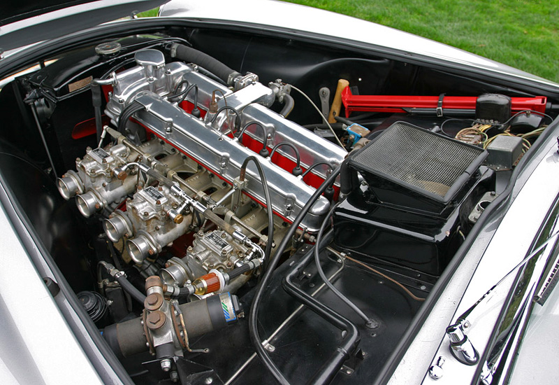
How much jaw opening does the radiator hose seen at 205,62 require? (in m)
About 0.04 m across.
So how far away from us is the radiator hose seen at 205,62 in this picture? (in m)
That's 2.13 m.
